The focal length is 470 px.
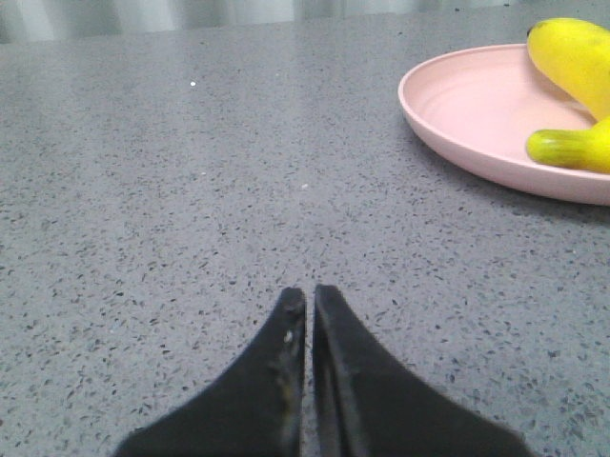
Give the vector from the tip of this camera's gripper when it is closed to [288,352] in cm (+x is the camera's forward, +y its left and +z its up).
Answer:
(-3.6, 0.3, 0.9)

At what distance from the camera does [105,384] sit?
15.8 centimetres

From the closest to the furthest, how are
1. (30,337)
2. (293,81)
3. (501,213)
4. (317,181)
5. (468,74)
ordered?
1. (30,337)
2. (501,213)
3. (317,181)
4. (468,74)
5. (293,81)

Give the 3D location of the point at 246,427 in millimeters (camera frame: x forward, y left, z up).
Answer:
(57, 7, -26)

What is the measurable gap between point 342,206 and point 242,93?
0.19m

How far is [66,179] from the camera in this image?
0.913ft

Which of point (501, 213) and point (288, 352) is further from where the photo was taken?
point (501, 213)

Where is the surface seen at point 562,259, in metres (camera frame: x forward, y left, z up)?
(0.198, -0.108, -0.021)

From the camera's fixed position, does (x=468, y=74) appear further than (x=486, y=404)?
Yes

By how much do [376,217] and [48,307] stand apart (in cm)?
14.8

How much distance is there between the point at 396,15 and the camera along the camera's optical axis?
59.4 centimetres

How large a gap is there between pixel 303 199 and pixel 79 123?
0.670 ft

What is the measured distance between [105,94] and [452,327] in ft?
1.15

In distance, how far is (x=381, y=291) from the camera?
18.8 centimetres

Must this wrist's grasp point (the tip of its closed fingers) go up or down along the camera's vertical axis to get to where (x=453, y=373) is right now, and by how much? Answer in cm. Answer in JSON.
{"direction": "down", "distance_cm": 2.1}

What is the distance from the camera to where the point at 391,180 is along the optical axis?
0.849 ft

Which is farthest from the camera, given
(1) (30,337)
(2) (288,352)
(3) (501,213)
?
(3) (501,213)

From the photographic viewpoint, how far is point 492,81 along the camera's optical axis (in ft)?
1.15

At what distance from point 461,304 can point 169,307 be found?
113 millimetres

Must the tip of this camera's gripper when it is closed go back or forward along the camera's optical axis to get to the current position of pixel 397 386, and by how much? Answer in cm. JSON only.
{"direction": "back", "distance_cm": 4.7}

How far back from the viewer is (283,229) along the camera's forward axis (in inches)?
8.90

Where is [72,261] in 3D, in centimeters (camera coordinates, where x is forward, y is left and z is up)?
(21.4, 10.5, -2.3)

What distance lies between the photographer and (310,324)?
0.17 metres

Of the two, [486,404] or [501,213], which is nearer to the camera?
[486,404]

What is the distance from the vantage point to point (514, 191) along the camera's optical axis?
0.796ft

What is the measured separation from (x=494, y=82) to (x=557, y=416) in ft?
0.88

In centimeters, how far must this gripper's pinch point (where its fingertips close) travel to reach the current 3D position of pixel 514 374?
8.0
